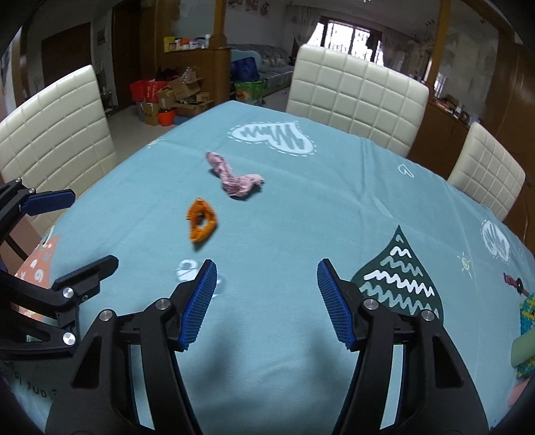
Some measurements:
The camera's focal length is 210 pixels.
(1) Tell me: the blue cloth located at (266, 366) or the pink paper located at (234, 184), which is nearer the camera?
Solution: the blue cloth
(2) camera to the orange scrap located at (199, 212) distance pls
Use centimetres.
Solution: 21.6 centimetres
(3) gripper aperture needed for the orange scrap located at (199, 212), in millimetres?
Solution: 30 millimetres
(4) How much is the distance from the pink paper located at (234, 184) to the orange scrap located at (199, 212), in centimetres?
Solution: 5.6 centimetres
